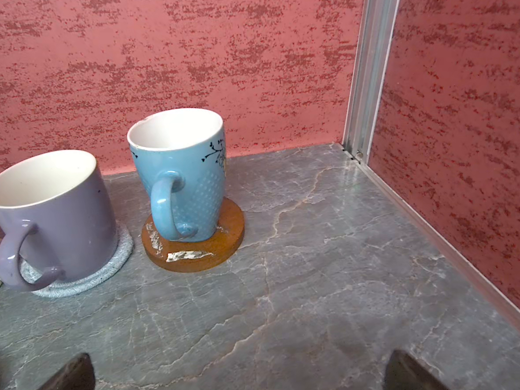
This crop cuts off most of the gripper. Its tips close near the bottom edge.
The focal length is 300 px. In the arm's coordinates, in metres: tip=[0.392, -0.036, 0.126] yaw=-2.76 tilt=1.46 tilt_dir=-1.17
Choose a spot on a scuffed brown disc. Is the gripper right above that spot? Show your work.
Scuffed brown disc: at (206, 251)
Where the gripper would land: below the picture
Error right in the picture ~ -0.033 m
Error up in the picture ~ 0.162 m
Picture right, in the arm's axes = (cos(yaw), sin(yaw)) = (cos(-2.76), sin(-2.76)) = (-0.928, -0.372)
Picture up, in the arm's axes = (-sin(yaw), cos(yaw)) = (0.372, -0.928)
Move = error right * picture right + error up * picture up = -0.033 * (-0.928, -0.372) + 0.162 * (0.372, -0.928) = (0.091, -0.138) m
Goal = tip + move = (0.392, -0.036) + (0.091, -0.138) = (0.483, -0.174) m
Distance to move = sqrt(0.091**2 + (-0.138)**2) = 0.165 m
Lined up (within 0.02 m)? 0.165 >= 0.02, so no
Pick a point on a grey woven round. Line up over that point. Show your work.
Grey woven round: at (100, 279)
Where the gripper would land: below the picture
Error right in the picture ~ -0.131 m
Error up in the picture ~ 0.143 m
Picture right, in the arm's axes = (cos(yaw), sin(yaw)) = (cos(-2.76), sin(-2.76)) = (-0.928, -0.372)
Picture up, in the arm's axes = (-sin(yaw), cos(yaw)) = (0.372, -0.928)
Move = error right * picture right + error up * picture up = -0.131 * (-0.928, -0.372) + 0.143 * (0.372, -0.928) = (0.175, -0.084) m
Goal = tip + move = (0.392, -0.036) + (0.175, -0.084) = (0.567, -0.120) m
Distance to move = sqrt(0.175**2 + (-0.084)**2) = 0.194 m
Lined up to begin with (within 0.02 m)? 0.194 >= 0.02, so no
